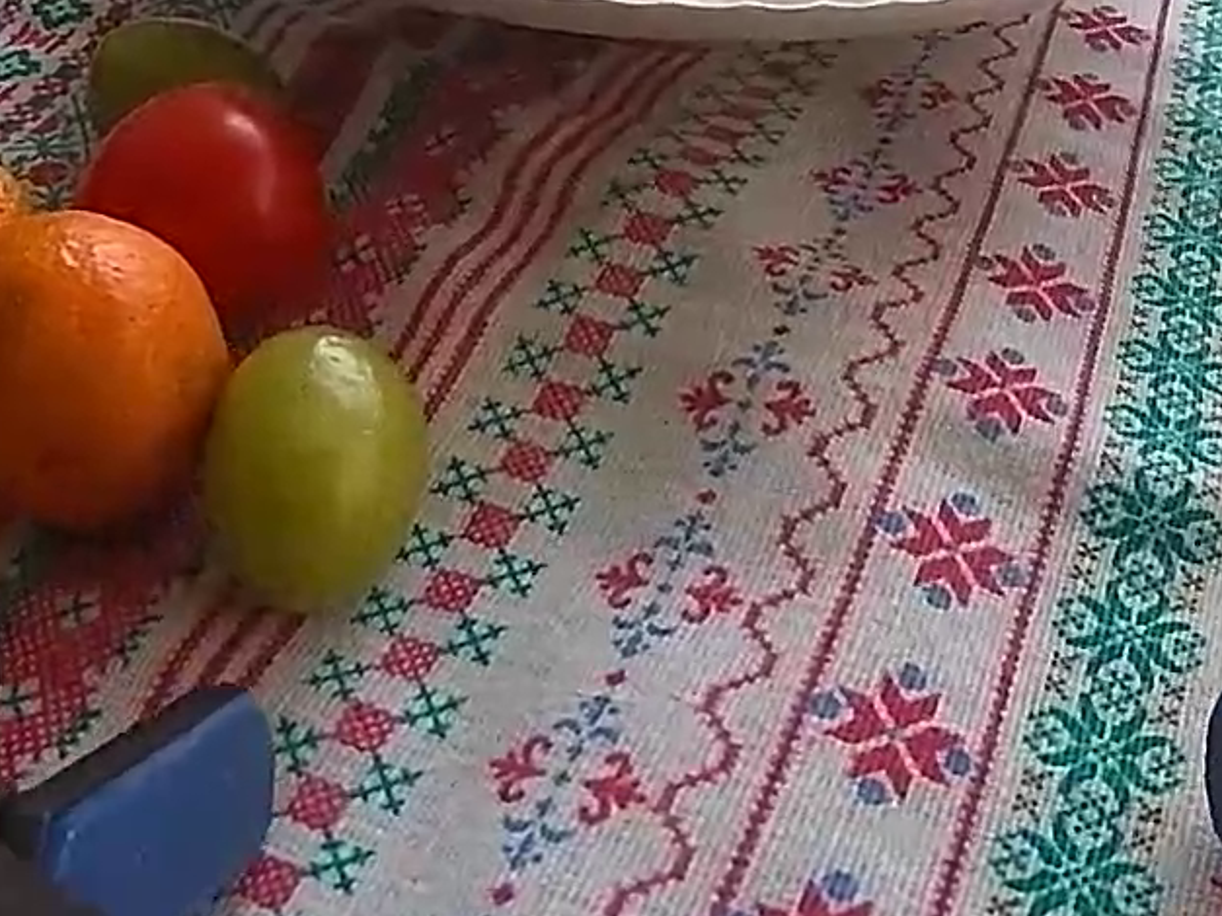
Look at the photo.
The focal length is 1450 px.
<question>Which half of a mirrored copy of this photo contains the orange fruit at column 73, row 357, left or right?
[A] right
[B] left</question>
<answer>A</answer>
<question>Suppose the green fruit at column 312, row 480 leans over sideways onto the orange fruit at column 73, row 357. Which side of the green fruit at column 312, row 480 should be propped, left or right, camera's view?
[A] right
[B] left</question>
<answer>B</answer>
<question>Cropping in from just one edge, from which edge, bottom or top, would the green fruit at column 312, row 480 survive longer than the red tomato at column 203, row 164?
[A] bottom
[B] top</question>
<answer>B</answer>
